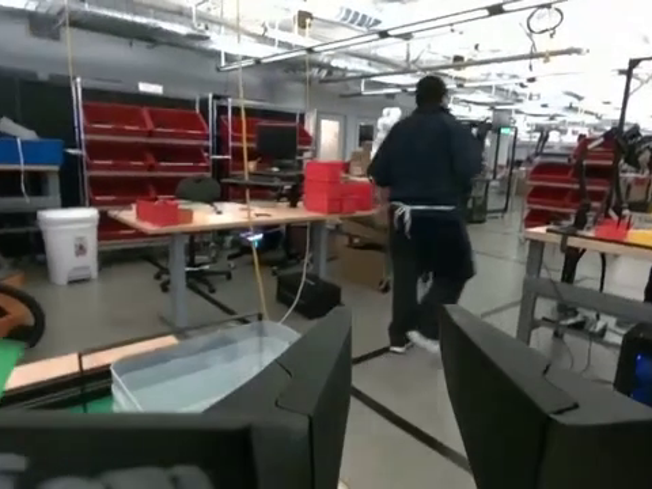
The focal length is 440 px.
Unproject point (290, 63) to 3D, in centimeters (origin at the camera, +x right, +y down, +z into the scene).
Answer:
(-43.6, -224.4, 546.2)

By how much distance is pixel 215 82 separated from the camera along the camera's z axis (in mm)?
5345

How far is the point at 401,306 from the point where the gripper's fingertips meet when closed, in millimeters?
2510

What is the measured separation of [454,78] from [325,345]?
18.804 ft

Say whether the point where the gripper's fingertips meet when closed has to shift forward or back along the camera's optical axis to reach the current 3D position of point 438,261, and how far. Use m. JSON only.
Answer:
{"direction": "forward", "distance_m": 2.229}

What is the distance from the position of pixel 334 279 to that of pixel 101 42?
3618 millimetres

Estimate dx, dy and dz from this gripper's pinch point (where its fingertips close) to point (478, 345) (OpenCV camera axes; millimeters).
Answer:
(11, 0, -29)

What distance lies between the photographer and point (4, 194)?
357.8 centimetres

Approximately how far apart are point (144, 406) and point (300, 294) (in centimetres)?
277.0

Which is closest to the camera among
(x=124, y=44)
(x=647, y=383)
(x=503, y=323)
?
(x=647, y=383)

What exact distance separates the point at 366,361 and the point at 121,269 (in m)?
2.63

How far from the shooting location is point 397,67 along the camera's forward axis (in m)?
5.30

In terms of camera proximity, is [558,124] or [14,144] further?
[558,124]

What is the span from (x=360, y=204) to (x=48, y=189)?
2617 millimetres

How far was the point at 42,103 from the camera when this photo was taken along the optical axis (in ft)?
12.51

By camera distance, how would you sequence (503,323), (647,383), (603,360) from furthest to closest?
1. (503,323)
2. (603,360)
3. (647,383)

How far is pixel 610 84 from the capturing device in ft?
15.21

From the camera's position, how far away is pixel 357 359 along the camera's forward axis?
2565 millimetres

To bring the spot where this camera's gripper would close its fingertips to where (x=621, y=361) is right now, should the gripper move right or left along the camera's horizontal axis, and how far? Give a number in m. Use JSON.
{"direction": "right", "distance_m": 1.342}

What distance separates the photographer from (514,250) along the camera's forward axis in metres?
4.98

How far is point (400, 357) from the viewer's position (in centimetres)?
259.8

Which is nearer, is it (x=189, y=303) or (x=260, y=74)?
(x=189, y=303)

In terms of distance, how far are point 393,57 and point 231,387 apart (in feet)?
17.80

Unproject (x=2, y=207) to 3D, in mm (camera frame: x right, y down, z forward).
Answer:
(-2478, -285, 3491)

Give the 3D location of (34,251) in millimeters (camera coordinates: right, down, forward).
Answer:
(-2474, 65, 3862)

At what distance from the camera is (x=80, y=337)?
2743 millimetres

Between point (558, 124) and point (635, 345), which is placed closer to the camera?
point (635, 345)
